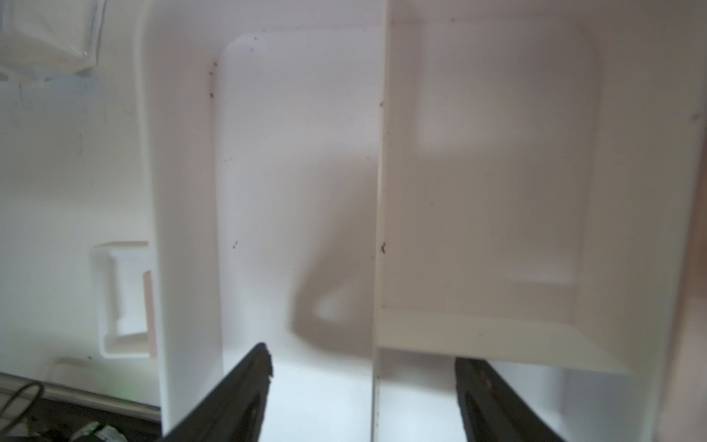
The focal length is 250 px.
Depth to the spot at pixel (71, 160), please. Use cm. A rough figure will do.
Around 24 centimeters
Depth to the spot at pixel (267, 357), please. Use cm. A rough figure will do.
Around 10 centimeters
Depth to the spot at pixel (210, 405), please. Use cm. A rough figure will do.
Around 7 centimeters
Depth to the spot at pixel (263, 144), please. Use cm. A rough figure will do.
Around 11 centimeters
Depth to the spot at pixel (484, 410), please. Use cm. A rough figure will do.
Around 8 centimeters
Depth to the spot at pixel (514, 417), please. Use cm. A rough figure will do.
Around 7 centimeters
